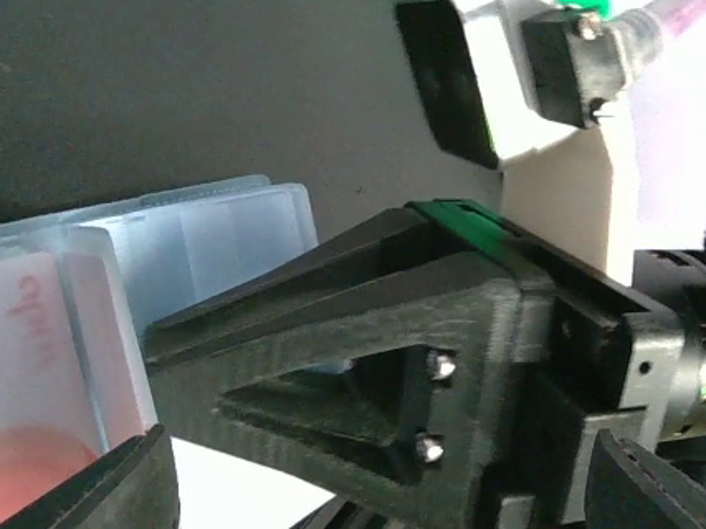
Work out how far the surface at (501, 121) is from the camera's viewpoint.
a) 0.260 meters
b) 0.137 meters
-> b
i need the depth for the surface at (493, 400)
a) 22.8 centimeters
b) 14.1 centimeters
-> b
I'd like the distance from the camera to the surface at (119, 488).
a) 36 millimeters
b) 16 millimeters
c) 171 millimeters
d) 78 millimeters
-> d
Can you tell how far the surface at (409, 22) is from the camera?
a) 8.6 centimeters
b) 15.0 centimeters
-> b
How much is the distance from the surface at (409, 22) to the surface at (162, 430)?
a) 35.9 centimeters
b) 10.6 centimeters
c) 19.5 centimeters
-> b
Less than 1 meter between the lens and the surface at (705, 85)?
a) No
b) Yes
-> b
